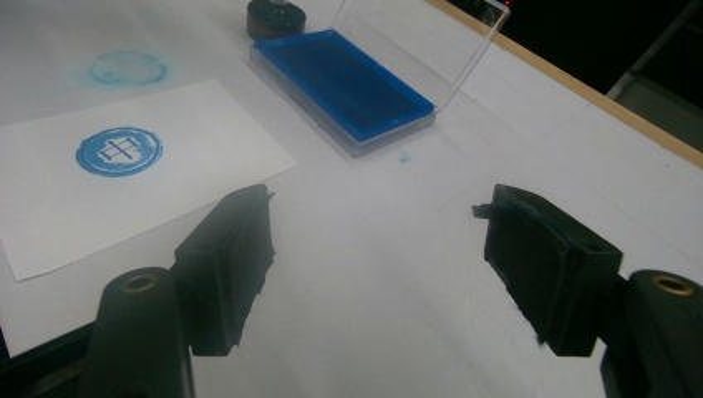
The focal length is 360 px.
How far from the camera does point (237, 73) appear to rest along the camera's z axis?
28.2 cm

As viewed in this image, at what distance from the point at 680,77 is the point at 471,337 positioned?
5.502ft

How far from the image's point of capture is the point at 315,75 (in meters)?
0.279

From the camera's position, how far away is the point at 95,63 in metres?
0.253

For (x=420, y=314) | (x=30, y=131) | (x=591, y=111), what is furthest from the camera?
(x=591, y=111)

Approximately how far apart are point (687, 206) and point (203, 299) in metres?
0.384

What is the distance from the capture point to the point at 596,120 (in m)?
0.366

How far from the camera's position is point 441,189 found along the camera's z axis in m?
0.246

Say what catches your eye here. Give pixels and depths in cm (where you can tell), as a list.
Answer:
- faint blue ring (128,65)
- desk (373,249): 20.1 cm

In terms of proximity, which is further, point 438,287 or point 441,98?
point 441,98

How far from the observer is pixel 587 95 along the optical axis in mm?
449

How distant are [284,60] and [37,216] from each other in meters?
0.190

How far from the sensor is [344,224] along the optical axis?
208 mm

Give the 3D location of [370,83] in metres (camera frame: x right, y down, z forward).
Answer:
(0.016, -0.093, 0.288)

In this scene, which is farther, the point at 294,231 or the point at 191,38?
the point at 191,38

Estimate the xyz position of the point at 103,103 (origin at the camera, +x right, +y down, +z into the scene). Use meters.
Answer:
(-0.158, -0.062, 0.229)

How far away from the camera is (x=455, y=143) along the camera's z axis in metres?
0.285

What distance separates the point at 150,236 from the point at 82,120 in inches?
3.95
